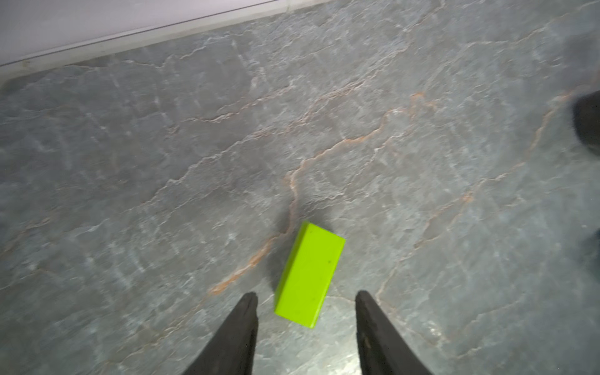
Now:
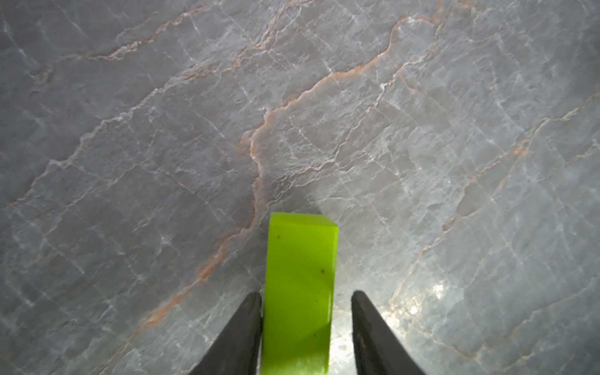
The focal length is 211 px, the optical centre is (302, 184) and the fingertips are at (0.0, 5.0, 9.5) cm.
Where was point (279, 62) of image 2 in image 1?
[312, 131]
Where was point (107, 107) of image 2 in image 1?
[207, 150]
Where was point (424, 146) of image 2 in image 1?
[402, 190]
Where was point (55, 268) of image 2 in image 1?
[161, 248]
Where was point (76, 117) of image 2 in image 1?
[188, 154]
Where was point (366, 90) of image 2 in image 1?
[365, 151]
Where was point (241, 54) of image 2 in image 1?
[290, 124]
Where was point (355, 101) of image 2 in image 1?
[358, 157]
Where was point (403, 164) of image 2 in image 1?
[388, 200]
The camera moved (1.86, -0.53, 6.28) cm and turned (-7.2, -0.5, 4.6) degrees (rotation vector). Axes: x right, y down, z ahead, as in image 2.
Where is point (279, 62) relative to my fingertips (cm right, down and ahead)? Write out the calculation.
Same point in image 1: (312, 131)
Lens distortion: small
Corrected for the turn = (312, 131) rotated by (7.2, 0.5, -4.6) degrees = (309, 101)
Shift in y = 101 - 62 = 39 px
Pixels from centre = 101 - 184 = -83 px
Depth = (focal length * move down - pixels from centre * move ahead) / shift = (211 * (-0.53) - (-83) * 6.28) / 39 = (-111.83 - (-521.24)) / 39 = 409.41 / 39 = 10.5 cm
Right of the camera: about -1.2 cm
Down from the camera: about -5.7 cm
Offset = (right, down, depth) - fingertips = (-1.2, -5.7, 10.5) - (0.0, 5.0, 9.5) = (-1.2, -10.7, 1.0) cm
Between the fingers? no
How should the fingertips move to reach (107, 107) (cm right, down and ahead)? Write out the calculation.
Same point in image 1: (207, 150)
Lens distortion: small
Corrected for the turn = (207, 150) rotated by (7.2, 0.5, -4.6) degrees = (203, 130)
Shift in x = 203 - 107 = 96 px
Pixels from centre = 203 - 302 = -99 px
Depth = (focal length * move right - pixels from centre * move ahead) / shift = (211 * 1.86 - (-99) * 6.28) / 96 = (392.46 - (-621.72)) / 96 = 1014.18 / 96 = 10.6 cm
Right of the camera: about -9.8 cm
Down from the camera: about -3.6 cm
Offset = (right, down, depth) - fingertips = (-9.8, -3.6, 10.6) - (0.0, 5.0, 9.5) = (-9.8, -8.6, 1.1) cm
Between the fingers? no
